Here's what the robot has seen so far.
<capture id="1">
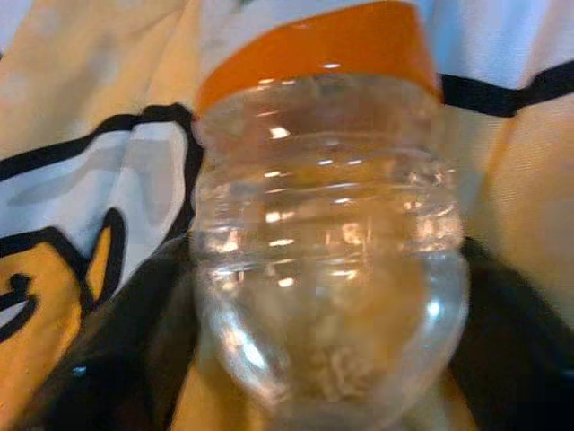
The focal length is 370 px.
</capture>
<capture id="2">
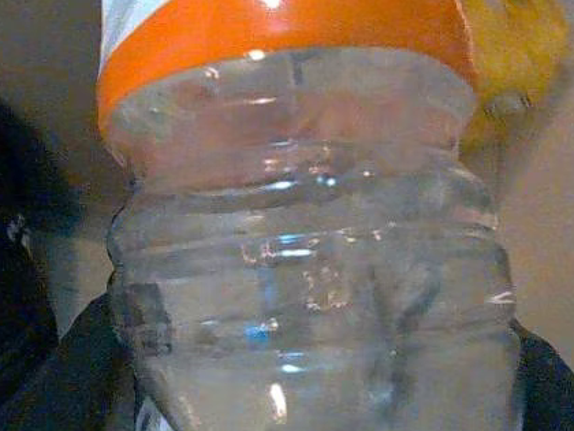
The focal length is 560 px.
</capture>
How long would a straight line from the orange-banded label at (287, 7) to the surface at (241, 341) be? 4 cm
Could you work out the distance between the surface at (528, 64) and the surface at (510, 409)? 85 cm
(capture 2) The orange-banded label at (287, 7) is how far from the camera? 7 cm
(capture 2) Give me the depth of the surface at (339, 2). 7 cm
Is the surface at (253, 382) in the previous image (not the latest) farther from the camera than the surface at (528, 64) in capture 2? no
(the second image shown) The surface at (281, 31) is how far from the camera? 7 cm
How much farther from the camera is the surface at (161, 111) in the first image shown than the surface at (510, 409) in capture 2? 6 cm
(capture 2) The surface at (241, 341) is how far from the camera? 7 cm
